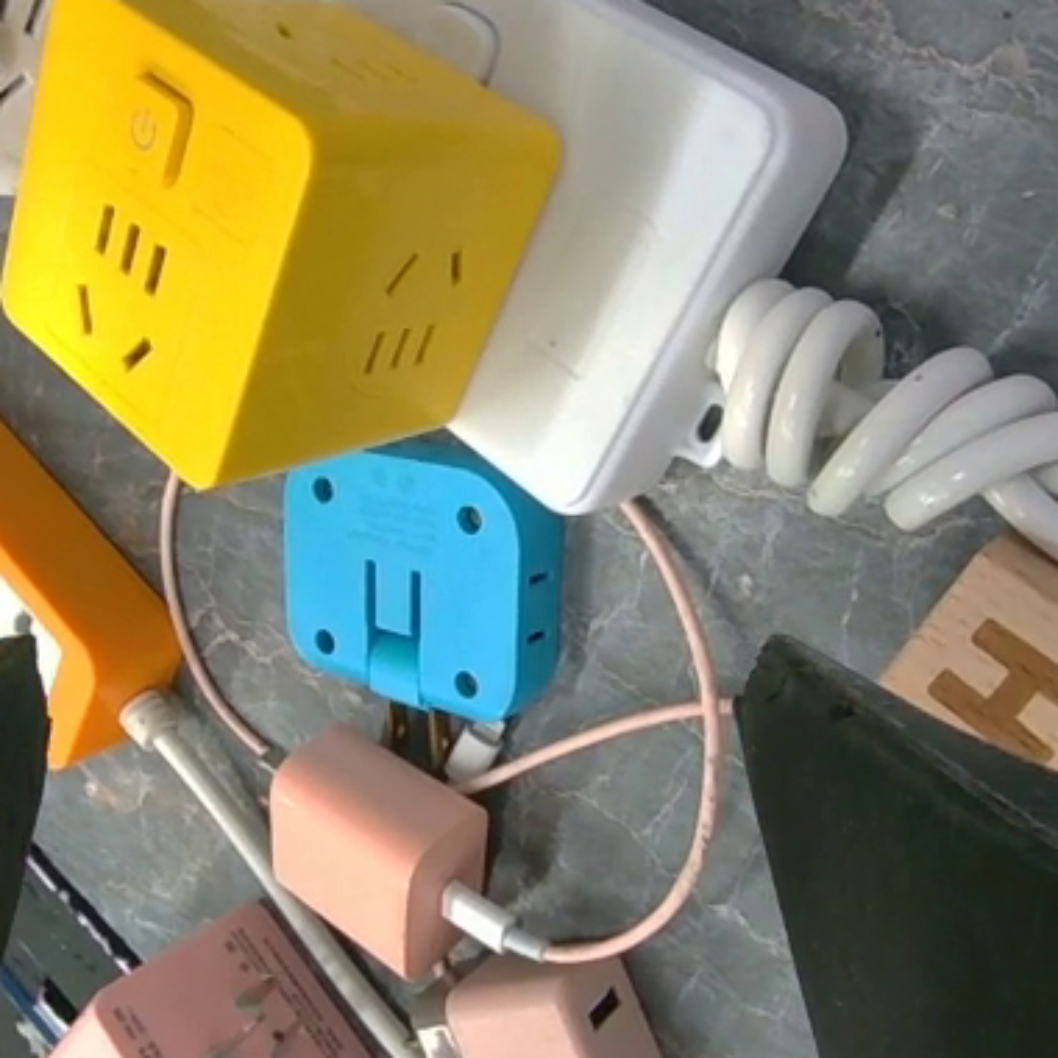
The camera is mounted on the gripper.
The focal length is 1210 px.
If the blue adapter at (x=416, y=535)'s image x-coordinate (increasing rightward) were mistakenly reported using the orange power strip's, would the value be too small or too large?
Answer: too small
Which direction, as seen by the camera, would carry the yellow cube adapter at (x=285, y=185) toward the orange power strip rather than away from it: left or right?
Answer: left
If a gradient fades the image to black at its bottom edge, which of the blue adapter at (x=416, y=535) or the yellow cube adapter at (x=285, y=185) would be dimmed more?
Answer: the blue adapter
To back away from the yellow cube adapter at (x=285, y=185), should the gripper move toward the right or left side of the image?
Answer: right
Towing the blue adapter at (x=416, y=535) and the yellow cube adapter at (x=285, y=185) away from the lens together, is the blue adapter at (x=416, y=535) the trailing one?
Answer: no
